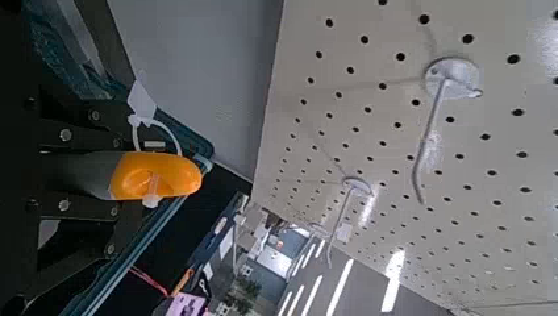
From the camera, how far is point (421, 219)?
33.2 centimetres

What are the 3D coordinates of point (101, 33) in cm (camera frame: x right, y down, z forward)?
(-24.2, -17.4, 38.3)

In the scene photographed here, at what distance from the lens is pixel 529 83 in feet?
0.577

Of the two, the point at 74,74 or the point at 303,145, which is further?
the point at 303,145

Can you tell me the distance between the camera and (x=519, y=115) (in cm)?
19.3

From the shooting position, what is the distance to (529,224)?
259mm

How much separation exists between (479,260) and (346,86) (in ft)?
0.894

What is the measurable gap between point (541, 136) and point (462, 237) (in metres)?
0.165

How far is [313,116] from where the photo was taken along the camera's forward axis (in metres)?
0.292

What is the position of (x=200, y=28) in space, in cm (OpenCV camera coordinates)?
(-9.0, -15.0, 31.9)

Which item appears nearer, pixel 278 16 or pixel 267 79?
pixel 278 16

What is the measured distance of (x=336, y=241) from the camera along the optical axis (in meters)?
0.500

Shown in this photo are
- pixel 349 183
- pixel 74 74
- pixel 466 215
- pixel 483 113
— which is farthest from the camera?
pixel 349 183

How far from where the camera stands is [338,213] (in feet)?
1.383

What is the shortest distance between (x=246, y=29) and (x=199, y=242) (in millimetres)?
1422

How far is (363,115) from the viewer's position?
0.848 feet

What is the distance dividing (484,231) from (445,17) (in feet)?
0.760
